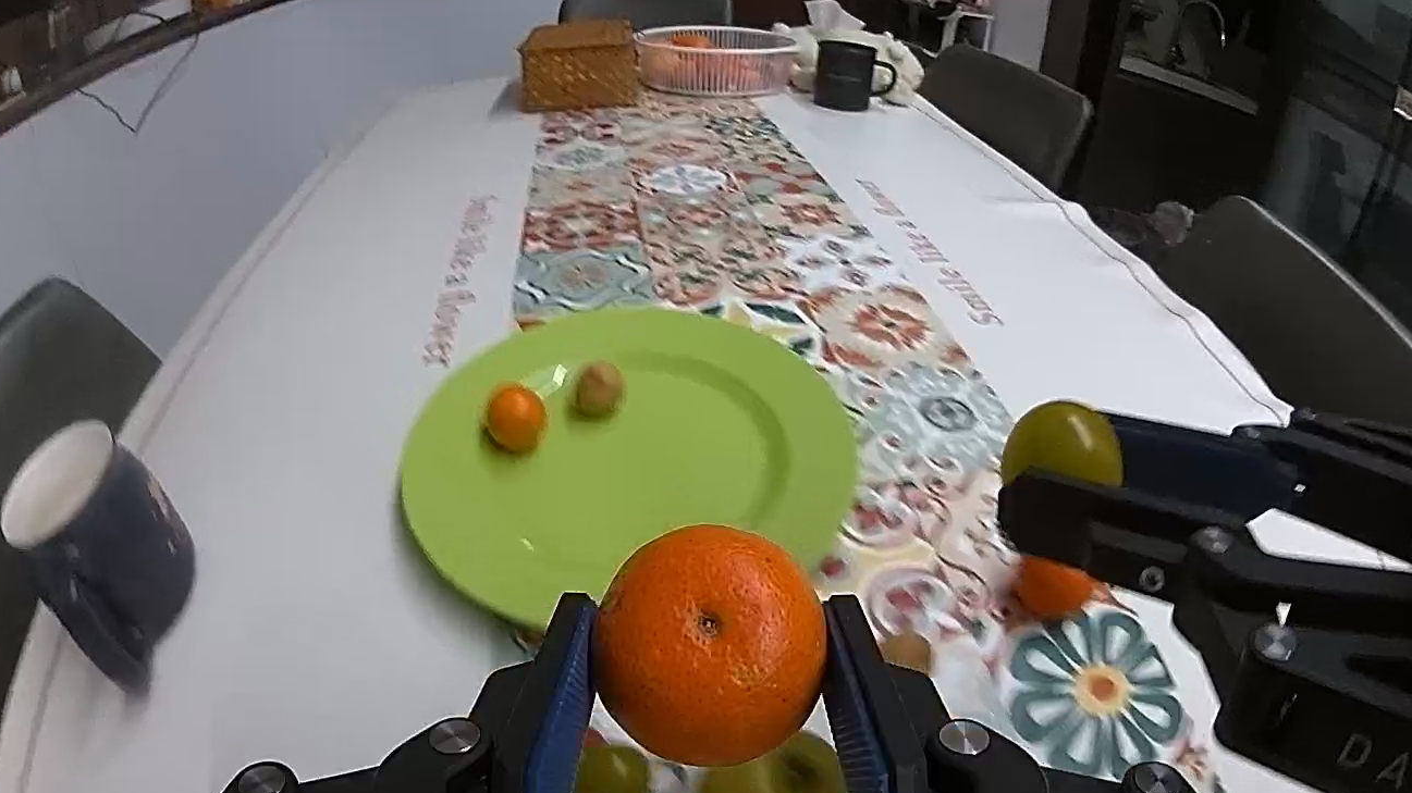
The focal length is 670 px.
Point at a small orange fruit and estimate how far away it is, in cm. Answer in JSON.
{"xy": [514, 417], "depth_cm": 31.3}
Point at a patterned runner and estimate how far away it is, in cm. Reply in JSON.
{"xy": [715, 226], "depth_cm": 53.6}
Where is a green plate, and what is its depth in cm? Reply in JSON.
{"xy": [780, 465], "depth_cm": 32.2}
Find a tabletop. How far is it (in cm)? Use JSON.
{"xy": [301, 311], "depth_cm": 44.0}
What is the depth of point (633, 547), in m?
0.288
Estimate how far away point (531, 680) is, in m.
0.091
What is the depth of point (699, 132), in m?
0.735
